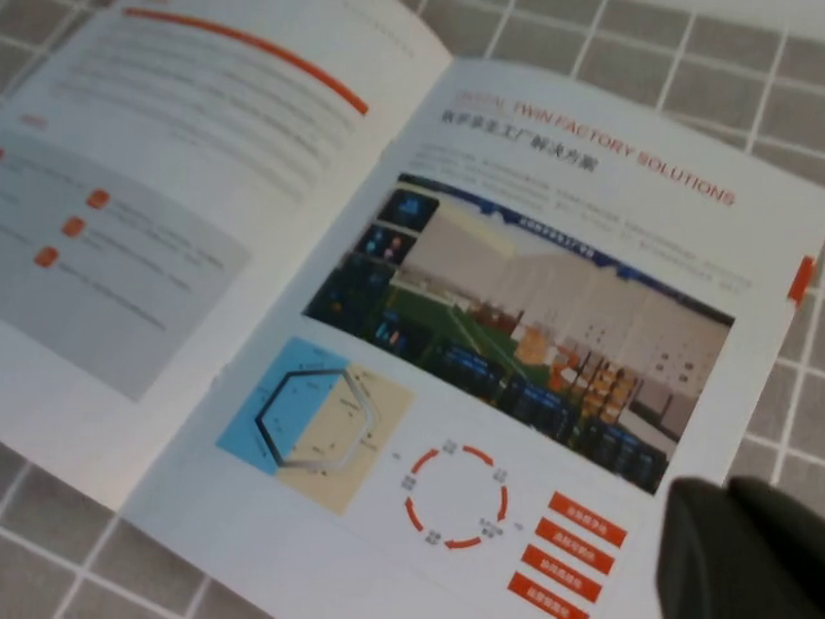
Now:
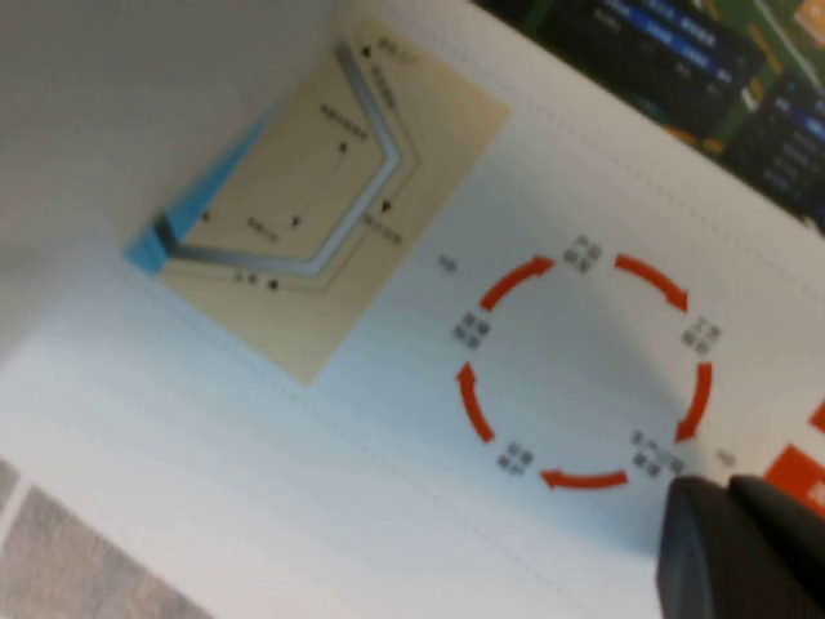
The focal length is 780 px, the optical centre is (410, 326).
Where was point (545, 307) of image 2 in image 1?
[447, 473]
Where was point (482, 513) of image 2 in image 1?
[422, 569]
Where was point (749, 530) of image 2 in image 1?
on the gripper
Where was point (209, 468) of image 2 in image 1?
[293, 554]
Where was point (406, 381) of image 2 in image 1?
[386, 508]
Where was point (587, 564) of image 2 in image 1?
[470, 591]
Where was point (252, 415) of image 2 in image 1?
[314, 528]
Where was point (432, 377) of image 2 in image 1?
[398, 506]
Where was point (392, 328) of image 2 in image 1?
[379, 485]
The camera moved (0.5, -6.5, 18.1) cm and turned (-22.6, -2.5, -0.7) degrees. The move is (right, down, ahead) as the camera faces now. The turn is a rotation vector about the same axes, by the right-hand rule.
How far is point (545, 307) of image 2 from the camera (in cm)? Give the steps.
Match in image 1: (447, 473)
Lens distortion: small
Corrected for the turn = (447, 473) rotated by (22.6, 2.5, 0.7) degrees = (482, 162)
Shift in y = 162 - 307 = -145 px
Pixels from centre = 162 - 326 = -164 px
Depth = (focal length * move down - pixels from centre * move ahead) / shift = (780 * (-6.5) - (-164) * 18.1) / (-145) = (-5070 - (-2968.4)) / (-145) = -2101.6 / (-145) = 14.5 cm
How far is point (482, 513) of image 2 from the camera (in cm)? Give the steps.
Match in image 1: (422, 569)
Lens distortion: small
Corrected for the turn = (422, 569) rotated by (22.6, 2.5, 0.7) degrees = (454, 254)
Shift in y = 254 - 513 = -259 px
Pixels from centre = 254 - 326 = -72 px
Depth = (focal length * move down - pixels from centre * move ahead) / shift = (780 * (-6.5) - (-72) * 18.1) / (-259) = (-5070 - (-1303.2)) / (-259) = -3766.8 / (-259) = 14.5 cm
